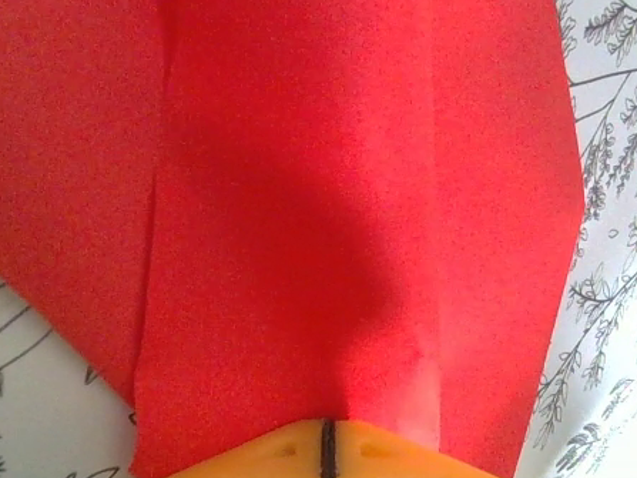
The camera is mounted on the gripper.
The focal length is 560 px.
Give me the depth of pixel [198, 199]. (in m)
About 0.069 m

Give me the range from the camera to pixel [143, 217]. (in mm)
About 66 mm

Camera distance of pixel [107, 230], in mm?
About 63 mm

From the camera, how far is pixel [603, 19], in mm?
About 119 mm

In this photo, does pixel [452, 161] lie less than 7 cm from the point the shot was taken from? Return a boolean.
False

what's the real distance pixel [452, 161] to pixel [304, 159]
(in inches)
About 1.4 in

